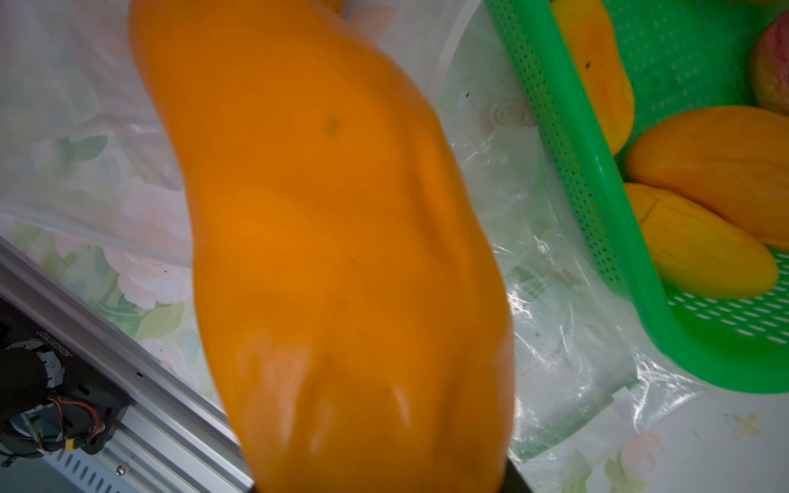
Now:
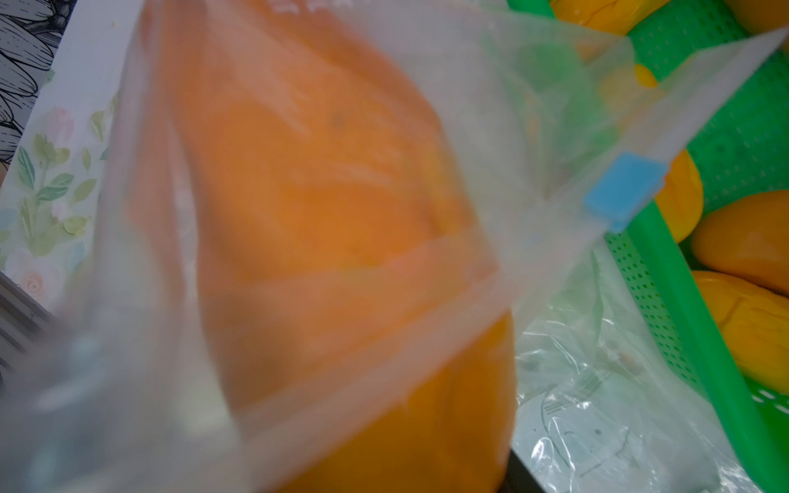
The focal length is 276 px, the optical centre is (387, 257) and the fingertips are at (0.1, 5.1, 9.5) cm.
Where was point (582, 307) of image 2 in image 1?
[533, 224]
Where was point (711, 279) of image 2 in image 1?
[637, 186]
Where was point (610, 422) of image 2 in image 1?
[548, 322]
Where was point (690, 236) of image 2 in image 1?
[624, 152]
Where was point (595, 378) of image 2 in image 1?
[539, 284]
